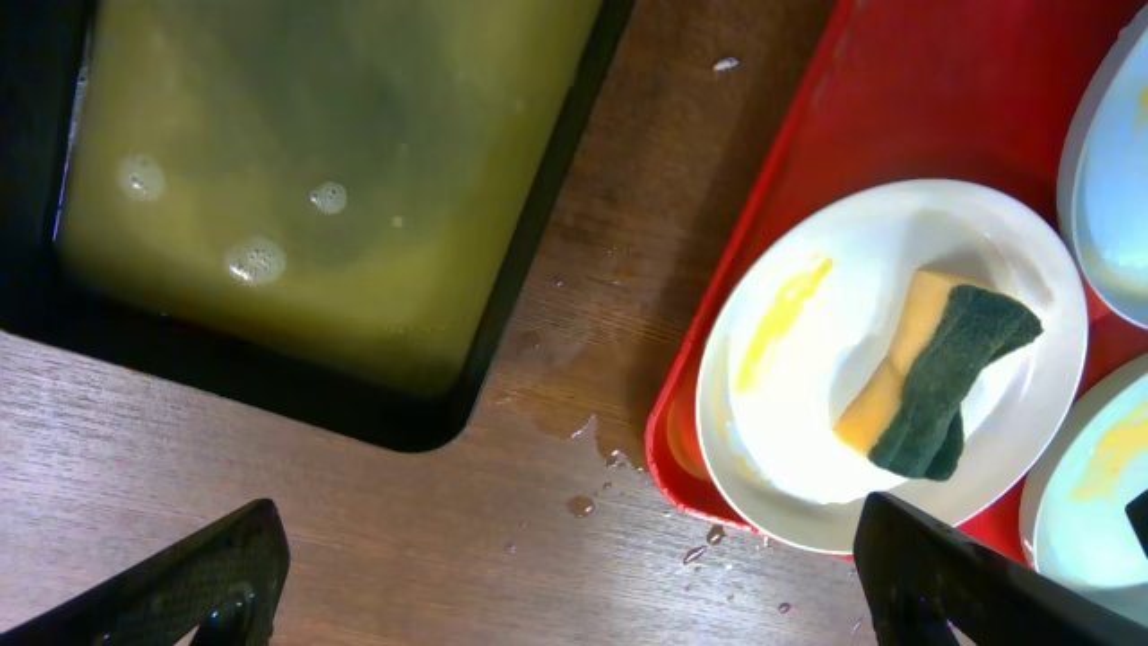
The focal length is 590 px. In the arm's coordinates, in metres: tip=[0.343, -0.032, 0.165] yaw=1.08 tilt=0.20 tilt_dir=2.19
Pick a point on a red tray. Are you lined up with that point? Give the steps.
Red tray: pixel (946, 81)
Going straight down, the gripper lands at: (540, 291)
Offset right in the picture ≈ 0.175 m
Offset up in the picture ≈ 0.093 m
Picture right, in the arm's axes = (cos(yaw), sin(yaw)) = (cos(1.08), sin(1.08)) = (0.471, 0.882)
Picture up, in the arm's axes = (-sin(yaw), cos(yaw)) = (-0.882, 0.471)
Move = offset right · picture right + offset up · picture up = 0.175 · (0.471, 0.882) + 0.093 · (-0.882, 0.471) = (0.000, 0.198) m
New position = tip + move = (0.343, -0.032) + (0.000, 0.198) = (0.343, 0.166) m
Length of the move = √(0.000² + 0.198²) = 0.198 m
Lined up (within 0.02 m)? 0.198 ≥ 0.02, so no
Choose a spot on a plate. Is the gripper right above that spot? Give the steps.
Plate: pixel (942, 225)
Going straight down, the gripper lands at: (540, 291)
Offset right in the picture ≈ 0.185 m
Offset up in the picture ≈ 0.032 m
Picture right, in the arm's axes = (cos(yaw), sin(yaw)) = (cos(1.08), sin(1.08)) = (0.471, 0.882)
Picture up, in the arm's axes = (-sin(yaw), cos(yaw)) = (-0.882, 0.471)
Move = offset right · picture right + offset up · picture up = 0.185 · (0.471, 0.882) + 0.032 · (-0.882, 0.471) = (0.059, 0.178) m
New position = tip + move = (0.343, -0.032) + (0.059, 0.178) = (0.402, 0.146) m
Length of the move = √(0.059² + 0.178²) = 0.188 m
Lined up (within 0.02 m)? 0.188 ≥ 0.02, so no
